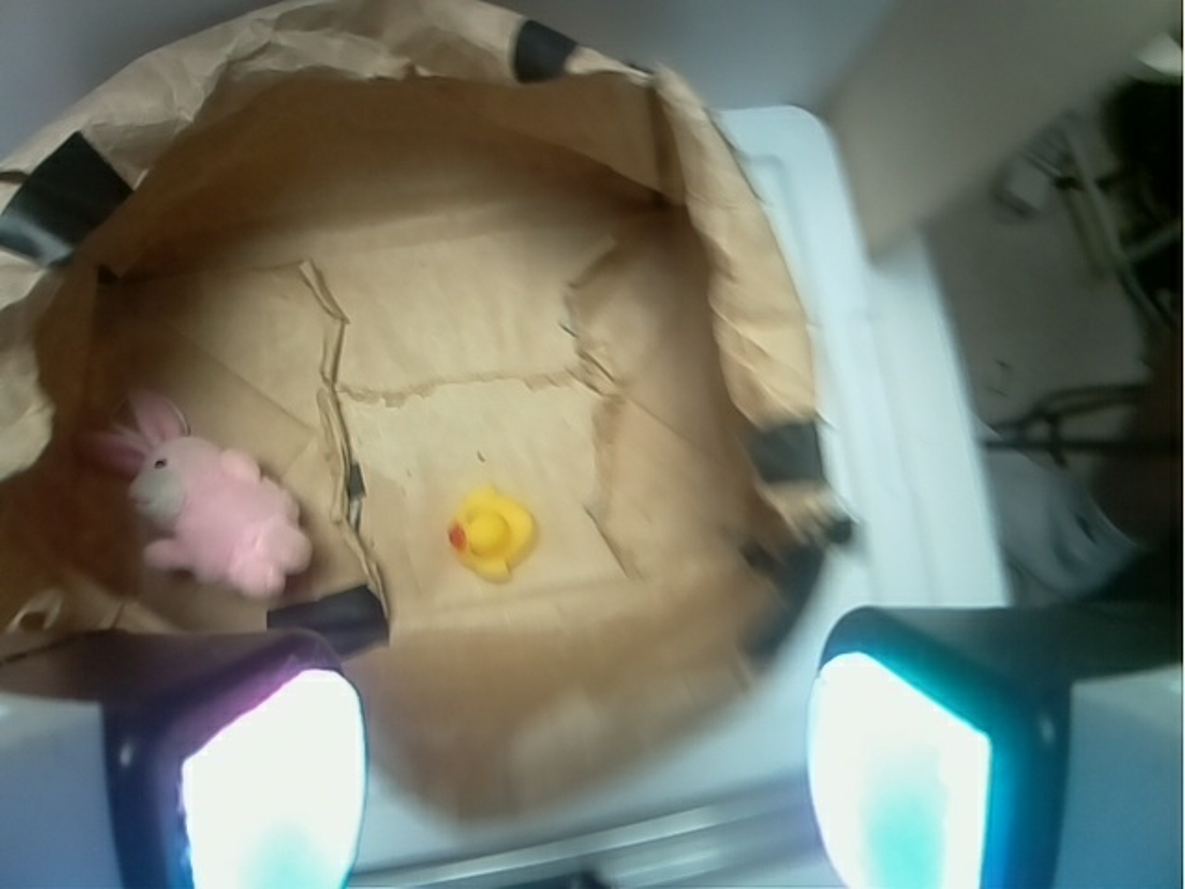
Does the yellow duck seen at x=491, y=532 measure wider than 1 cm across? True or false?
True.
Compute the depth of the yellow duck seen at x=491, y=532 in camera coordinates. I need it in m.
Around 0.234 m.
